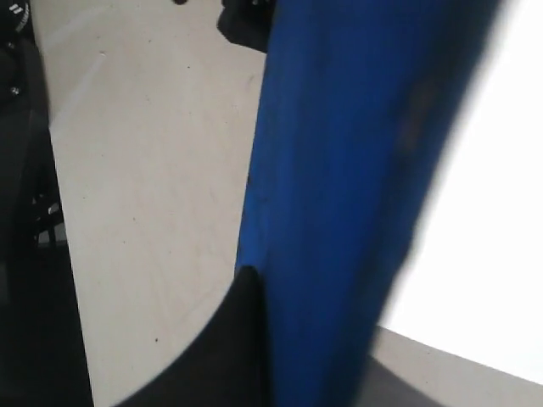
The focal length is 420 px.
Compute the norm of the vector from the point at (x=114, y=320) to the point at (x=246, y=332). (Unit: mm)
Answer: Just about 346mm.
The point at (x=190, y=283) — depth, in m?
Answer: The depth is 0.369m.
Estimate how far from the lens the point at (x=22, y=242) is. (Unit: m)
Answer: 0.532m from the camera.
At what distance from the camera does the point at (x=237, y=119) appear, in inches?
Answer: Somewhere near 15.8in.
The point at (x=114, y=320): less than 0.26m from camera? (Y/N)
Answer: N
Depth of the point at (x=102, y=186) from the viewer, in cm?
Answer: Somewhere near 43.8cm.
